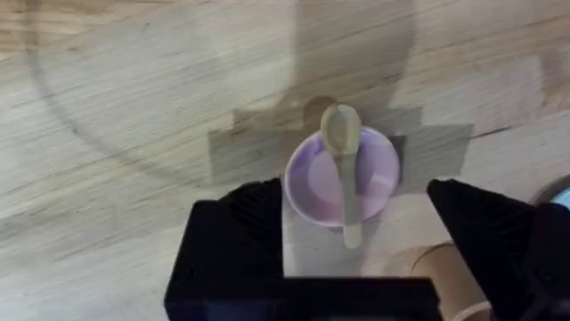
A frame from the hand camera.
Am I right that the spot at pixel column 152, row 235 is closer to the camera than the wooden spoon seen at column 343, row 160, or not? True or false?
False.

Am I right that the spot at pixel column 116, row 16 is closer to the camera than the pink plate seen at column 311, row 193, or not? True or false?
True.

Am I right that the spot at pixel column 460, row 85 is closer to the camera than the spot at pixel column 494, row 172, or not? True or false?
True.

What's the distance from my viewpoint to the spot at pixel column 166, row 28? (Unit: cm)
It's roughly 18.1 centimetres from the lens.

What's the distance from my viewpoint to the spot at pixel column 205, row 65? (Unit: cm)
It's about 19.1 centimetres away.

